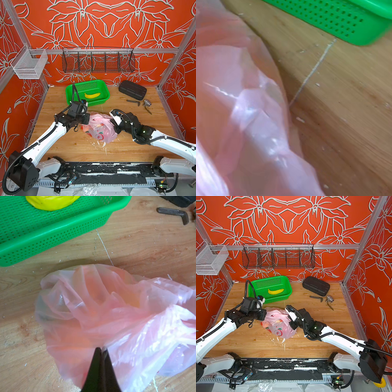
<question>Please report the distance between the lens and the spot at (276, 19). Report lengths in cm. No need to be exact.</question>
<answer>Around 37 centimetres</answer>
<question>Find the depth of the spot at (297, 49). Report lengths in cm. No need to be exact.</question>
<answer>Around 36 centimetres</answer>
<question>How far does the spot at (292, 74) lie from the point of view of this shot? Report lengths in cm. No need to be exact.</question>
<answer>Around 34 centimetres</answer>
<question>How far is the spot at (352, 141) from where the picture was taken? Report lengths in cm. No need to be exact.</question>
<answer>Around 32 centimetres</answer>
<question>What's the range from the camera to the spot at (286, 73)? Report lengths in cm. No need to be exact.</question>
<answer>Around 33 centimetres</answer>
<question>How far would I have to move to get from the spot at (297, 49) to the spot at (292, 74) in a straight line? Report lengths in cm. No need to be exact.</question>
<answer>Around 4 centimetres</answer>
